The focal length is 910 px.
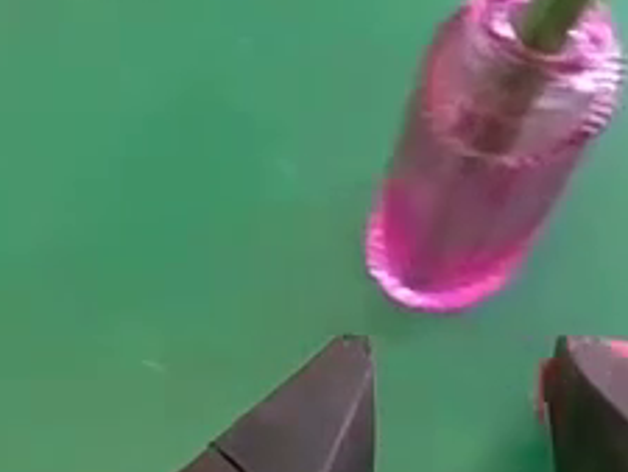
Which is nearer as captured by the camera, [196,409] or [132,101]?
[196,409]

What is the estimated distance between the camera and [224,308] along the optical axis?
25.3 centimetres

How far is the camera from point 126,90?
0.959 feet

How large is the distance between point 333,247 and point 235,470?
0.199 meters

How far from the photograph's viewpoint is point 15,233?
25.6 centimetres

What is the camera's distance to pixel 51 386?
0.761 ft

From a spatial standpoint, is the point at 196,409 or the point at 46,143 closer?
the point at 196,409

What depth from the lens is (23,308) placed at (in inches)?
9.58

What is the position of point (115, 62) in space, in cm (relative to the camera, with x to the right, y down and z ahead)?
(-6.5, -5.7, 29.8)

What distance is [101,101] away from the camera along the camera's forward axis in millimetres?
288

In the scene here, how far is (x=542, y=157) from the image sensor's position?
21.6 centimetres

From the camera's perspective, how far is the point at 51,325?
241 mm

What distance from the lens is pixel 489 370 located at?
255mm

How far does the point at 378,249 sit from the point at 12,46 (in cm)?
13.7

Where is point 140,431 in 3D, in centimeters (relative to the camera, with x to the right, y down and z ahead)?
(-4.3, 4.9, 22.9)

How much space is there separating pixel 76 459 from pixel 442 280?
107 millimetres

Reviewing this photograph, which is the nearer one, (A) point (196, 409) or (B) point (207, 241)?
(A) point (196, 409)

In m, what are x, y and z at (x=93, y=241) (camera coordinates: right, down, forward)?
(-0.062, 0.002, 0.258)

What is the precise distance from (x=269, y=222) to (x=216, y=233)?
0.054ft

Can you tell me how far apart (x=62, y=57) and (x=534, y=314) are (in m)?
0.170

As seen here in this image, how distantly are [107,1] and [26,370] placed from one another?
0.140 m
